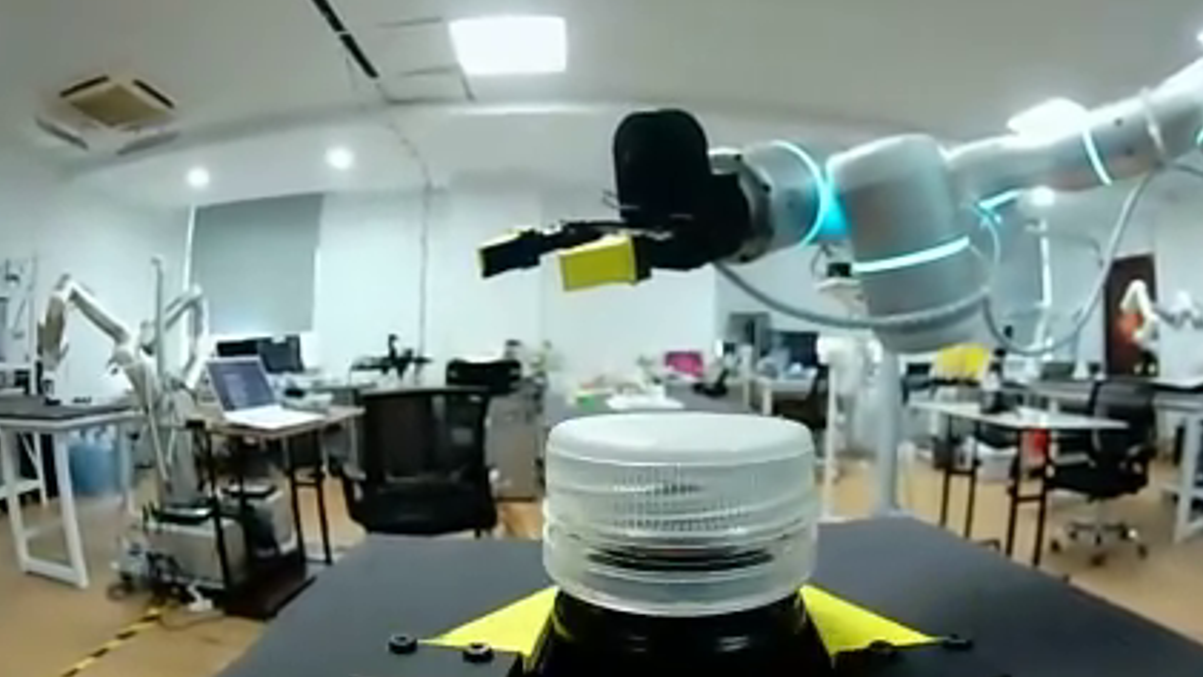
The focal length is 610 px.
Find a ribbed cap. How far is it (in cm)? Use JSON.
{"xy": [681, 509], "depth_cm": 8.6}
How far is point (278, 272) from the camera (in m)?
3.474
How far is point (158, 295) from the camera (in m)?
1.894
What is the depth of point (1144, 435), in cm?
243.9
